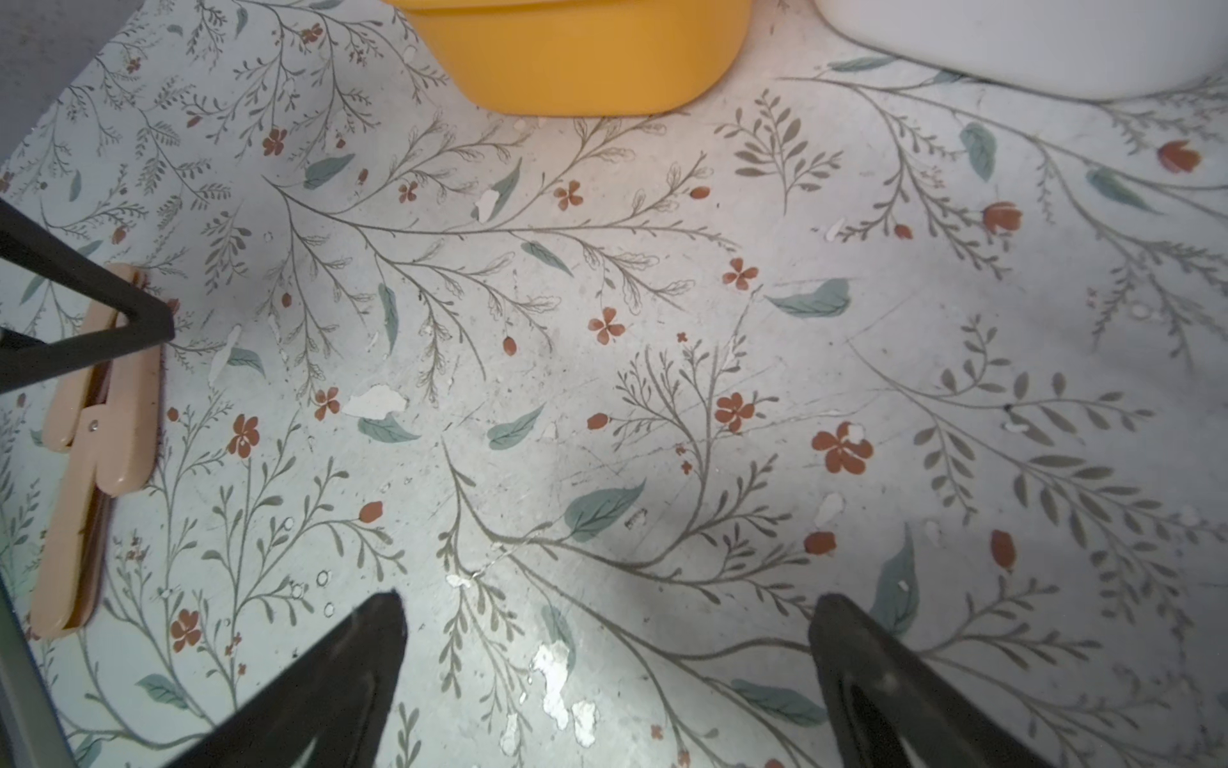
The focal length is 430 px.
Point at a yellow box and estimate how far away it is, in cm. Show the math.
Location: (535, 57)
Edge pixels: (436, 58), (734, 58)
Size in pixels = 734 - 436 = 298 px
True size ≈ 12.4 cm
Distance from the camera = focal length · true size / size in pixels = 430 · 12.4 / 298 = 17.9 cm
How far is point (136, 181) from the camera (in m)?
0.28
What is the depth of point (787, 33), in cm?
18.9
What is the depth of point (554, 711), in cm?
14.4
